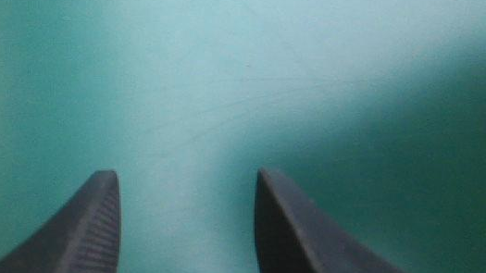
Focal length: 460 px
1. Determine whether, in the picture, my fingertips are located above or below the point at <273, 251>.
In the picture, the fingertips are above the point at <273, 251>.
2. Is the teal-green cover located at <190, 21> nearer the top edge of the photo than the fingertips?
Yes.
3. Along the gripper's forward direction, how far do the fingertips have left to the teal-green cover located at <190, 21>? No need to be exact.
That'd be 25cm.
